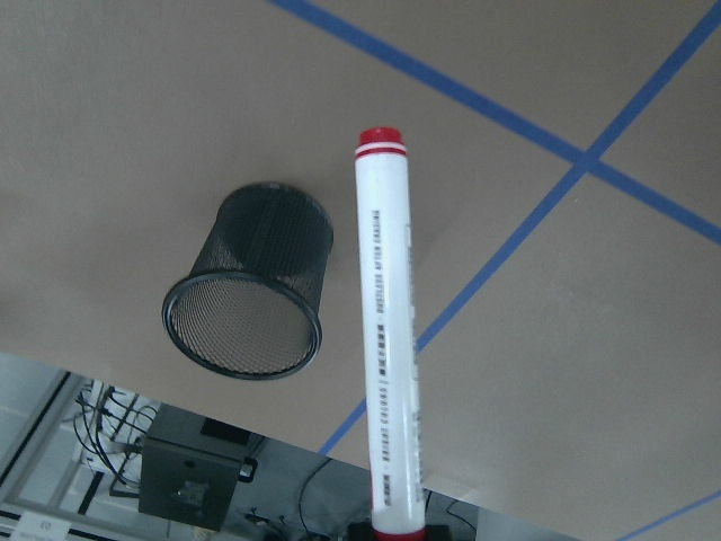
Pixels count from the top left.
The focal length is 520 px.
**Of the spot at (501, 489) and the spot at (10, 317), which is a longer way from the camera?**
spot at (501, 489)

**Work out how far the spot at (239, 306) is from the camera's viewpoint. Give it in centimeters. A rough figure will do. Just the number.**
36

**Work out how far the spot at (677, 244) is from the camera's viewpoint. Give it in centimeters. A rough figure will do. Just the number.**
36

**Estimate depth: the spot at (398, 458). Give it in centimeters. A rough figure will do. Just the number.**
13

**How far from the camera would you say the spot at (260, 49) is? Give it in centimeters. A rough figure will do. Just the number.**
30

